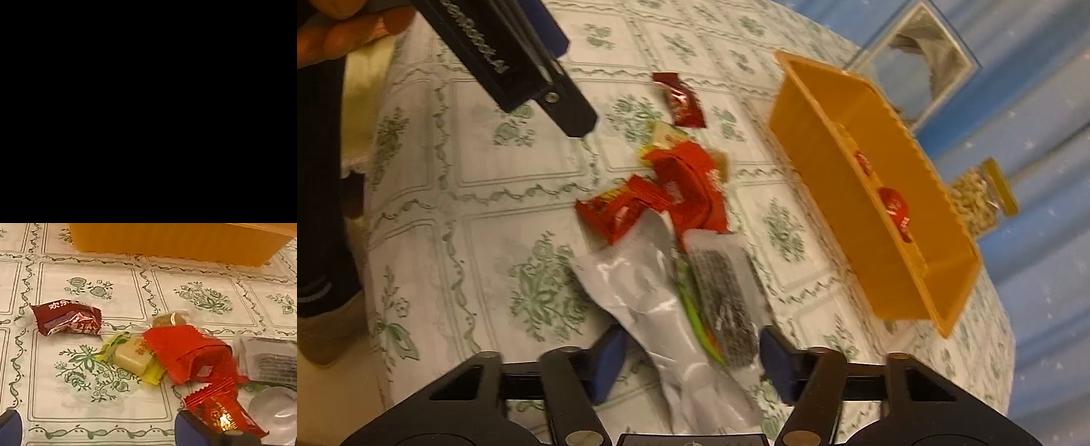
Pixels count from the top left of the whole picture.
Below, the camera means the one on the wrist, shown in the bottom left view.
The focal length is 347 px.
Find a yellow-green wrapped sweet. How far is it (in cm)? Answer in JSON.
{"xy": [131, 357], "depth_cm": 22.0}
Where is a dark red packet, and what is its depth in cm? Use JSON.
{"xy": [66, 317], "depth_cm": 23.3}
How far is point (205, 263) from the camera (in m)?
0.343
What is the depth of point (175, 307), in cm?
28.0
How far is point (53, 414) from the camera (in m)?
0.194
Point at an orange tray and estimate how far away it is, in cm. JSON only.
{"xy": [168, 243], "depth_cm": 31.8}
